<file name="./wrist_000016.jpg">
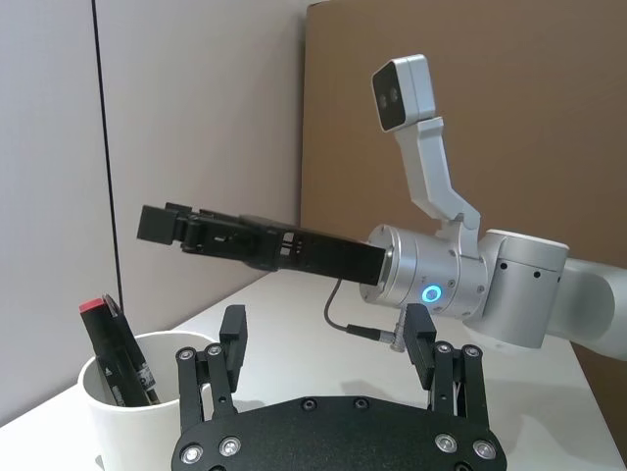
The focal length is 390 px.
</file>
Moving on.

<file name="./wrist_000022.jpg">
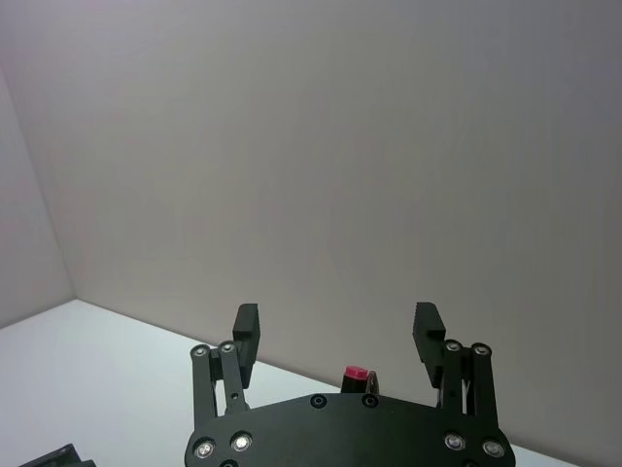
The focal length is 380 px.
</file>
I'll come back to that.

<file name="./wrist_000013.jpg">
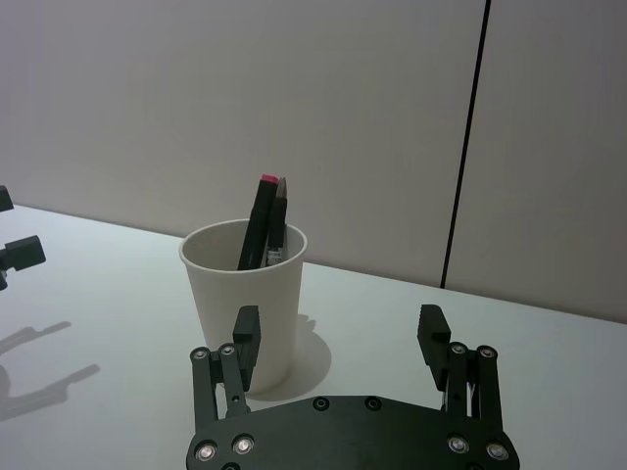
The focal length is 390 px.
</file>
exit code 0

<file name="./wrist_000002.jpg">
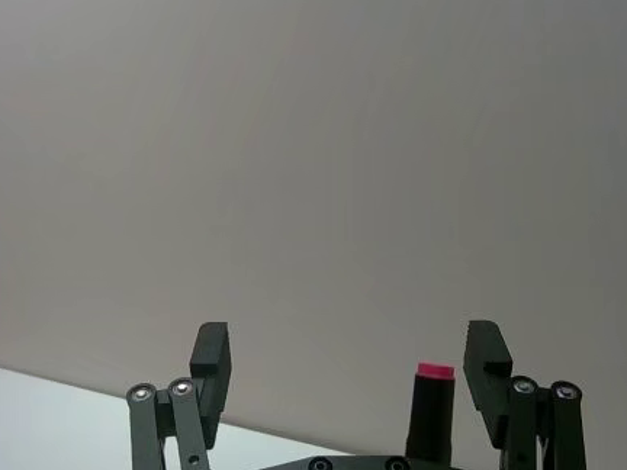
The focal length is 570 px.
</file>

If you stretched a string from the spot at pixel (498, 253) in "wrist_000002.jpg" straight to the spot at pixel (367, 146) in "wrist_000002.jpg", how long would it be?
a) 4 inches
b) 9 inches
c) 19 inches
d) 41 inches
a
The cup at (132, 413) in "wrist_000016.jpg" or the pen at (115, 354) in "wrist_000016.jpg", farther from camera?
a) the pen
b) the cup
a
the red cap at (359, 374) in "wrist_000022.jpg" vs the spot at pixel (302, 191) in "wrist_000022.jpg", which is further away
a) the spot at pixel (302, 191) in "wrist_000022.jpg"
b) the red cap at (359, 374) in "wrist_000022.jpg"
a
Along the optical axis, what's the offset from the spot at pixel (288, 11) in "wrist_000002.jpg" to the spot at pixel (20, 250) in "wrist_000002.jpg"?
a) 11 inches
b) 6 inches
a
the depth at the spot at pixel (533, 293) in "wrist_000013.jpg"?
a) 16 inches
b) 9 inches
a
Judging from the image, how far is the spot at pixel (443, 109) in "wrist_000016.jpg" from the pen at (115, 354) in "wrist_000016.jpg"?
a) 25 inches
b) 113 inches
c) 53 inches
a
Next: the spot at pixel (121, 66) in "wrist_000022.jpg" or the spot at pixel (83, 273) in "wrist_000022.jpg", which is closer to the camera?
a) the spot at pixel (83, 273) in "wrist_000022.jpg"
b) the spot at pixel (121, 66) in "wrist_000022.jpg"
b
